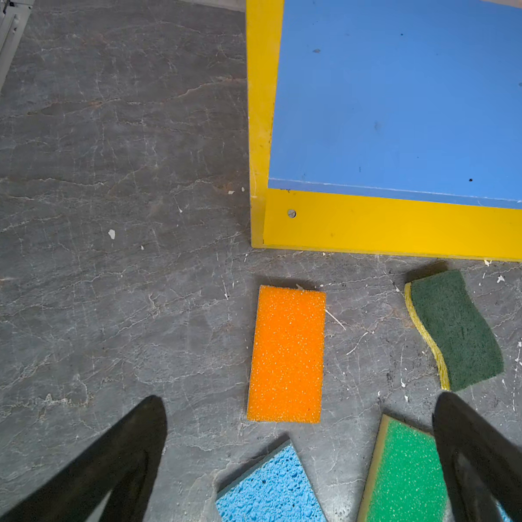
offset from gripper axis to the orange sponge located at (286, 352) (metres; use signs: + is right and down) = -0.014, 0.121
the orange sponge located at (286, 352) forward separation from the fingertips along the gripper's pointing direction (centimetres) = 14.7
